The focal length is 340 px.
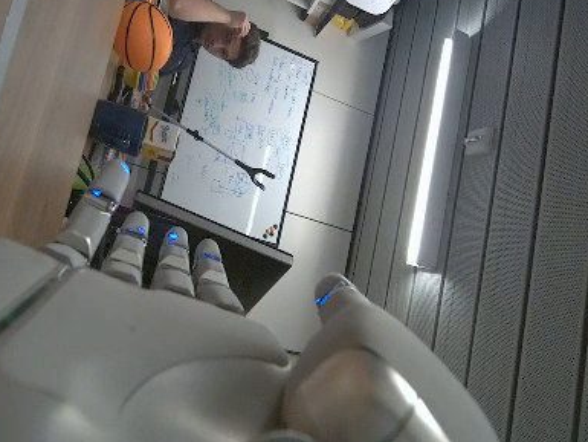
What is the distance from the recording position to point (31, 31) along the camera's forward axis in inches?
9.29

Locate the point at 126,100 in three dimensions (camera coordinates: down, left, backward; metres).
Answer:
(-0.290, 0.438, -0.815)

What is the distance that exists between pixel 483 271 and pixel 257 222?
1.130 meters

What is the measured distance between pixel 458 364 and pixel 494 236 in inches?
21.17

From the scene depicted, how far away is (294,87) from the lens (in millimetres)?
2090

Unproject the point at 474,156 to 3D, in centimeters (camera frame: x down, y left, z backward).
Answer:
(-29.1, -85.0, -178.0)

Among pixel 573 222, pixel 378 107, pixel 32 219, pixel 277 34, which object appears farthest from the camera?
pixel 378 107

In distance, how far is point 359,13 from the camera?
2.344 m

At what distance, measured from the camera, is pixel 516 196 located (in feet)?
5.093

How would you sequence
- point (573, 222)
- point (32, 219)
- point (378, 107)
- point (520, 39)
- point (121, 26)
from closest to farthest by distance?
point (32, 219)
point (121, 26)
point (573, 222)
point (520, 39)
point (378, 107)

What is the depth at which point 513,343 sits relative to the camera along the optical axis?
1441 millimetres

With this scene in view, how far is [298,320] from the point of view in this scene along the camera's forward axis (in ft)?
7.837

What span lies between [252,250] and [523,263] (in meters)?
1.228

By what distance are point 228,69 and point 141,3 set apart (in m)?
1.458

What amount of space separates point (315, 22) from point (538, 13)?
48.38 inches

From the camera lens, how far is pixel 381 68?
2.576 m

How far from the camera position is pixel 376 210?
2.336 meters

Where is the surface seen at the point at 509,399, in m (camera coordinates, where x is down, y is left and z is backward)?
(0.613, -0.783, -1.413)

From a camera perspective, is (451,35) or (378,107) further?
(378,107)

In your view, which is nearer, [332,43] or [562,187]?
[562,187]

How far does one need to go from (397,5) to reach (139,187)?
2.234 m

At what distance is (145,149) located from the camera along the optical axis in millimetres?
772

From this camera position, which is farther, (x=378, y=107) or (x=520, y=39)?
(x=378, y=107)
